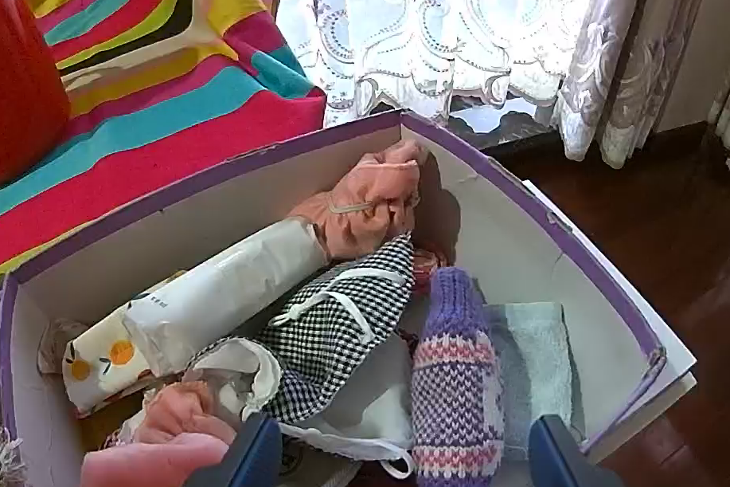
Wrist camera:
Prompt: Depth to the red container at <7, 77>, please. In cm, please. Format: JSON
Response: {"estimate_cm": 26.2}

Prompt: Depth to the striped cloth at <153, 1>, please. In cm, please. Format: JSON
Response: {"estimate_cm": 47.7}

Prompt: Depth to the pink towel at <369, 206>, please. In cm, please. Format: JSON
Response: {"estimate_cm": 28.7}

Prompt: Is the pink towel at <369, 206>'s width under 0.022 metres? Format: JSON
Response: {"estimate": false}

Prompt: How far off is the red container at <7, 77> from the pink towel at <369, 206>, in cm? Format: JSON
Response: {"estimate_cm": 31.3}

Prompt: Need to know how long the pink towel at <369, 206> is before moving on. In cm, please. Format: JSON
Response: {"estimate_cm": 7.4}

